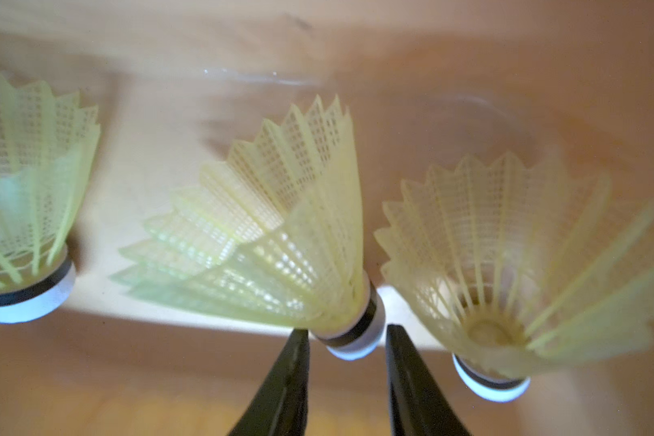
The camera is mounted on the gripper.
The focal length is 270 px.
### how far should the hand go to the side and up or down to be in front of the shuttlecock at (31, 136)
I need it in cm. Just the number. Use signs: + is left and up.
(11.7, 5.9)

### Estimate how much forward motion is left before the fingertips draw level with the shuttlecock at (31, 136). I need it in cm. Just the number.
3.4

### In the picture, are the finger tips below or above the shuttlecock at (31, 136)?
below

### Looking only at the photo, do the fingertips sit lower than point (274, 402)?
no

